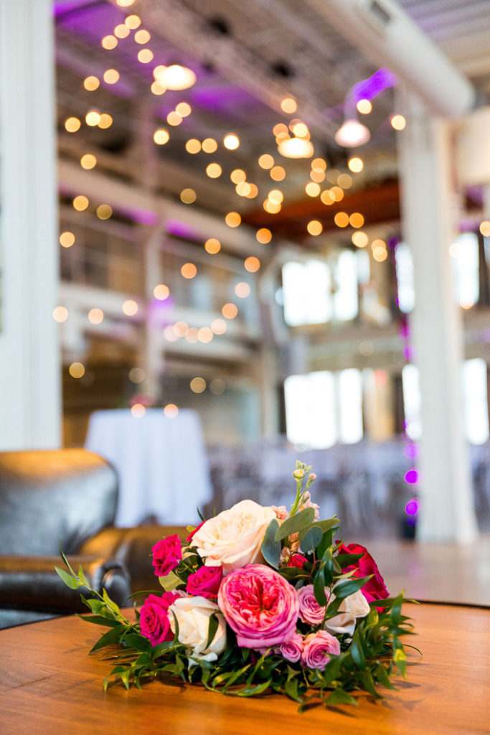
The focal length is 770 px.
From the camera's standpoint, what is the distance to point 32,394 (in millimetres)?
3570

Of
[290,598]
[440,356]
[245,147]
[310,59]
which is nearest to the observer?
[290,598]

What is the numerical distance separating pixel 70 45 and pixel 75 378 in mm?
7182

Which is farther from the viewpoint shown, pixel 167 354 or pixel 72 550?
pixel 167 354

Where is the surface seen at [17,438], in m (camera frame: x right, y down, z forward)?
(-1.02, 0.32, 3.47)

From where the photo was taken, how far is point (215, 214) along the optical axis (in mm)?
14375

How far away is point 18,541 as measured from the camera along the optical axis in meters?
2.45

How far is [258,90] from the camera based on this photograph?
26.0 feet

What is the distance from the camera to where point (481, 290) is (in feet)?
45.1

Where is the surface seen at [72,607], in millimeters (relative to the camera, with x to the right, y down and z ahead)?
(-422, 586, 1883)

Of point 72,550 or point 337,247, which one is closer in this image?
point 72,550

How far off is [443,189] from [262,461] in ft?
10.8

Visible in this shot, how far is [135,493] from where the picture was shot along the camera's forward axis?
4.93 meters

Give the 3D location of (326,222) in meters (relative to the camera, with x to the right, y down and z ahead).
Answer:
(1.32, -2.35, 12.46)

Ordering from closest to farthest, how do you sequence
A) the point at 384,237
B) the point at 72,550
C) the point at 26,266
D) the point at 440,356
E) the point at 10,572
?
the point at 10,572 → the point at 72,550 → the point at 26,266 → the point at 440,356 → the point at 384,237

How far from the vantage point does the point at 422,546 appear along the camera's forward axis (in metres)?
6.26

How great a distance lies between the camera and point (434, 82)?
19.1ft

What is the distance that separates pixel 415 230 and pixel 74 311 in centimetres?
555

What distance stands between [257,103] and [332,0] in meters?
5.66

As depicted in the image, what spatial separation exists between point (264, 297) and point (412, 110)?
7826mm

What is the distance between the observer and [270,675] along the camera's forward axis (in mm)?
968

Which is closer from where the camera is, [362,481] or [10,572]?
[10,572]

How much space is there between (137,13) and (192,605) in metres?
6.29
